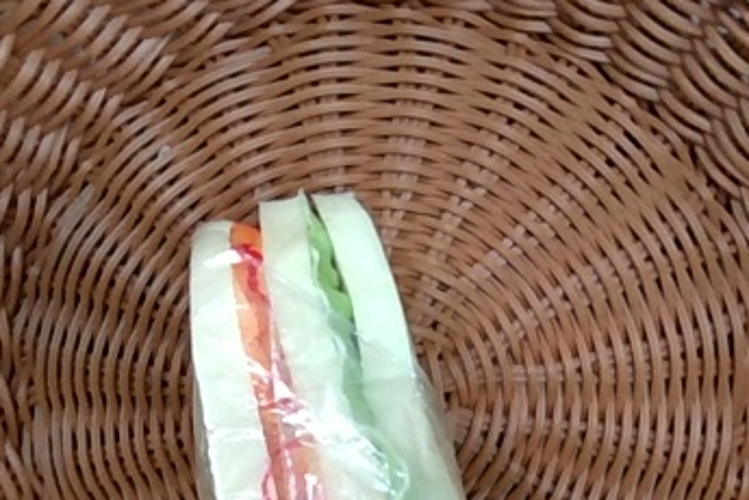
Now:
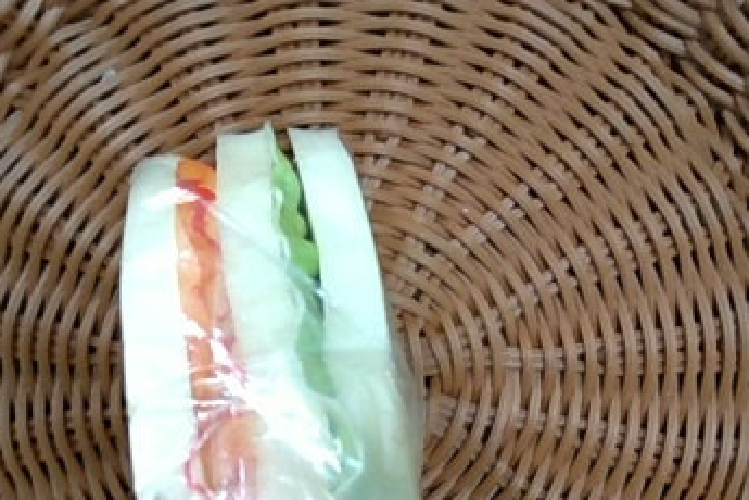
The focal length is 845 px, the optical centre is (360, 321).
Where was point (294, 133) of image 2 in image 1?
[320, 197]
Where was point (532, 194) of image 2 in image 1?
[528, 233]
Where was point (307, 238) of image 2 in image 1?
[340, 288]
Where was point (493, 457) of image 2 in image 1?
[507, 459]
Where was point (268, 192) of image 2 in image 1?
[306, 251]
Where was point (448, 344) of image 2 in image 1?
[463, 365]
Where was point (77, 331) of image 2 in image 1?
[151, 368]
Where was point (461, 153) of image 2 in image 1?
[465, 202]
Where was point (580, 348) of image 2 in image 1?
[577, 362]
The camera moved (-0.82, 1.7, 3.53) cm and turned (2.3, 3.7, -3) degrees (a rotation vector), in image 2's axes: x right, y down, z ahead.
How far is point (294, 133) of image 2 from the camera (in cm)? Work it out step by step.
Match in image 1: (320, 197)
Lens distortion: small
With the camera's turn undone = (320, 197) rotated by (-2.3, -3.7, 3) degrees = (271, 228)
Disparity in y = 228 - 133 = 95 px
Pixels from centre = 228 - 321 = -93 px
Depth = (focal length × move down - pixels from centre × move ahead) / disparity = (845 × 1.7 - (-93) × 3.53) / 95 = (1436.5 - (-328.29)) / 95 = 1764.79 / 95 = 18.6 cm
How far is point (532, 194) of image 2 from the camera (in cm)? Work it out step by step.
Match in image 1: (528, 233)
Lens distortion: small
With the camera's turn undone = (528, 233) rotated by (-2.3, -3.7, 3) degrees = (475, 275)
Disparity in y = 275 - 194 = 81 px
Pixels from centre = 275 - 321 = -46 px
Depth = (focal length × move down - pixels from centre × move ahead) / disparity = (845 × 1.7 - (-46) × 3.53) / 81 = (1436.5 - (-162.38)) / 81 = 1598.88 / 81 = 19.7 cm
